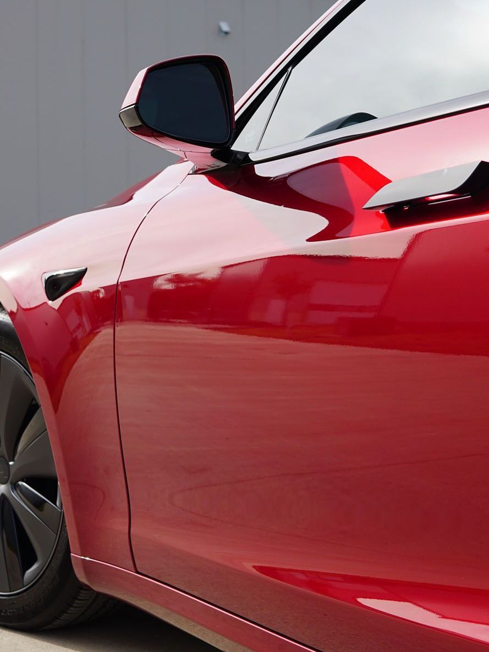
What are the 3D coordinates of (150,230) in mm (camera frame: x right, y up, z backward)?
(-184, 187, -2063)

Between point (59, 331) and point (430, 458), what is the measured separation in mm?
1066

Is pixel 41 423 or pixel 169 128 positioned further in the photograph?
pixel 41 423

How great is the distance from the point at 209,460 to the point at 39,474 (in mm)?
697

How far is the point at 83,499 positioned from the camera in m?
2.21

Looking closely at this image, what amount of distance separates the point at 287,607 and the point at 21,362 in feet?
3.26

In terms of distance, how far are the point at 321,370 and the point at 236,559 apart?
1.42 feet

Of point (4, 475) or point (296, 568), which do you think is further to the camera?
point (4, 475)

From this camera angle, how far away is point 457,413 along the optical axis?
4.41ft

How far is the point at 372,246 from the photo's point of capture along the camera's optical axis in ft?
4.90

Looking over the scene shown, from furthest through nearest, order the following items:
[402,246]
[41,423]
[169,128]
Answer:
[41,423]
[169,128]
[402,246]

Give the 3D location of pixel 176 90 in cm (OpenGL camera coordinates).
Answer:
(-13, 44, -195)

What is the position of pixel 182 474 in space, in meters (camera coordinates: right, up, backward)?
(-0.11, -0.27, -1.91)

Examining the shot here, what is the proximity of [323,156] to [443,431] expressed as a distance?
1.85ft

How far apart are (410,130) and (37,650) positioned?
1.57m

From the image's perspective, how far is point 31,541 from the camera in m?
2.44

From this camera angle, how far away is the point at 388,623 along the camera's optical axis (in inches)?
57.9

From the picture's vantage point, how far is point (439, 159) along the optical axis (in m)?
1.47

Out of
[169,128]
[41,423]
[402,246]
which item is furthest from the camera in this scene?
[41,423]

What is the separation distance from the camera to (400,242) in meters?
1.45

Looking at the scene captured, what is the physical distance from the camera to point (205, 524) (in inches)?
73.8

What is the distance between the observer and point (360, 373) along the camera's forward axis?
1.49 m

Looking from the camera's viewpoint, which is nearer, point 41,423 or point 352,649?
point 352,649
